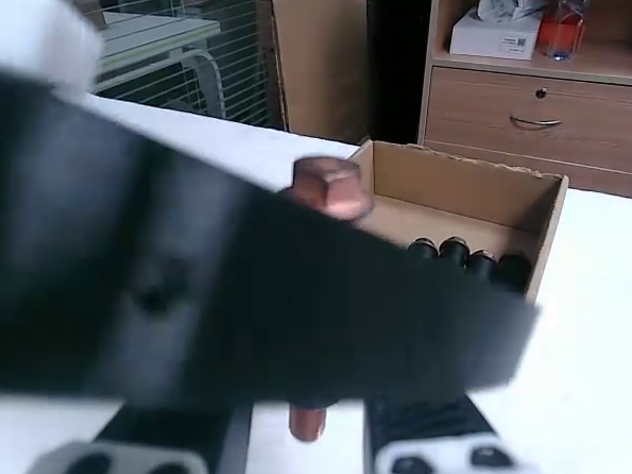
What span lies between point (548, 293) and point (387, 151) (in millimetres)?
170

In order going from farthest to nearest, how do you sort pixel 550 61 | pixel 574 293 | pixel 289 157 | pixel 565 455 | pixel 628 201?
pixel 550 61, pixel 289 157, pixel 628 201, pixel 574 293, pixel 565 455

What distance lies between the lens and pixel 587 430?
0.235 m

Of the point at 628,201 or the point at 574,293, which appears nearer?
the point at 574,293

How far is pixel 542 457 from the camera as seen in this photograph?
0.735 ft

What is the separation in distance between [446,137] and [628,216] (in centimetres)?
105.8

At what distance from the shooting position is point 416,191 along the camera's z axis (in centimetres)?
41.2

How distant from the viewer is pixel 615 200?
414 millimetres

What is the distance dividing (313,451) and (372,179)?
0.829 feet

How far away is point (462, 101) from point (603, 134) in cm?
36.6

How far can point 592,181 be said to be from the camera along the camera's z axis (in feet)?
4.268

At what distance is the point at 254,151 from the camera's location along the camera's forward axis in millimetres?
518

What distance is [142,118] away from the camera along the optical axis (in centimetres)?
60.0

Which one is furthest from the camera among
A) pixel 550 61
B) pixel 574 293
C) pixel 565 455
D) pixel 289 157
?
pixel 550 61

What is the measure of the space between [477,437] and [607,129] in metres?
1.361

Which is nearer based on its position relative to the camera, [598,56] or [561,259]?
[561,259]

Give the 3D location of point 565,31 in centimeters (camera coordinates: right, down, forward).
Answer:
(63.2, -52.1, 120.6)

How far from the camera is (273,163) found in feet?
1.626

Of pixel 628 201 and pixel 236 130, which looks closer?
pixel 628 201

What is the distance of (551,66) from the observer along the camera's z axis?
1208 millimetres

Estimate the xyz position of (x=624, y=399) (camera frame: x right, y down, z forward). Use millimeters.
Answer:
(164, 86, 251)

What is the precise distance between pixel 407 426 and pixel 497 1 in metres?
1.451

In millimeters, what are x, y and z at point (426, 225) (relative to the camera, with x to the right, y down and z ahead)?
(91, -9, 391)
